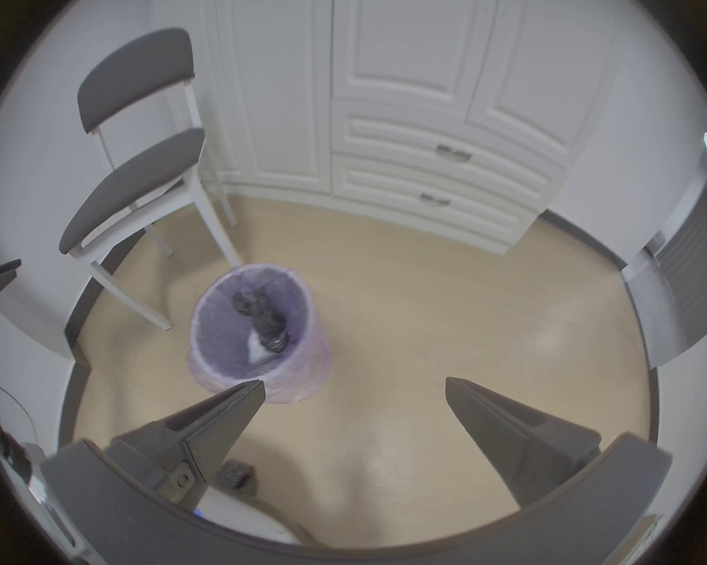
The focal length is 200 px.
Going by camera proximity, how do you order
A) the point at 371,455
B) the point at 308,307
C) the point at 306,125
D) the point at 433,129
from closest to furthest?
1. the point at 308,307
2. the point at 371,455
3. the point at 433,129
4. the point at 306,125

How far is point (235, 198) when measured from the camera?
0.89 m

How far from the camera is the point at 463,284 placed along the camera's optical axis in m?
0.66

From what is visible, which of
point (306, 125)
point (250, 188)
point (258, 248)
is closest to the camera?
point (306, 125)

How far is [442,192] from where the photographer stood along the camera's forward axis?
62.9cm

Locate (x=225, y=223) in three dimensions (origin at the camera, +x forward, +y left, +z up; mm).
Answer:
(783, 581, 270)

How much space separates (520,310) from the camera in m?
0.62

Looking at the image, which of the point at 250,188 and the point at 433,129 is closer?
the point at 433,129

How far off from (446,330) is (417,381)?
7.18 inches

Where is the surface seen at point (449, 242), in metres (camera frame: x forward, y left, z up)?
(0.780, -0.406, 0.171)

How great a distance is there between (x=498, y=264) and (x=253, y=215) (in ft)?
3.61

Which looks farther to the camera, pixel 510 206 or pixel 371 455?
pixel 510 206

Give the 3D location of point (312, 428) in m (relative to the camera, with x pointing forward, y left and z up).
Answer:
(0.406, 0.098, -0.353)

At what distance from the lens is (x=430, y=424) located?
16.54 inches

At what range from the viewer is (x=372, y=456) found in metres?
0.38

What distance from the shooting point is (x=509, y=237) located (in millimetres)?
667

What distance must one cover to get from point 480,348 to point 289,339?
0.55 m

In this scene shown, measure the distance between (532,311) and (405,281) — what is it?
0.55 metres

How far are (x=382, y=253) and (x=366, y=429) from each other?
1.844ft

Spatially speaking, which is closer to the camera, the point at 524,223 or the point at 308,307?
the point at 308,307

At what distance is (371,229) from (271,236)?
402 mm

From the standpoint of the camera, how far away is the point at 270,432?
0.39 metres

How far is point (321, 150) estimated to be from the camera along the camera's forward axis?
0.62 meters
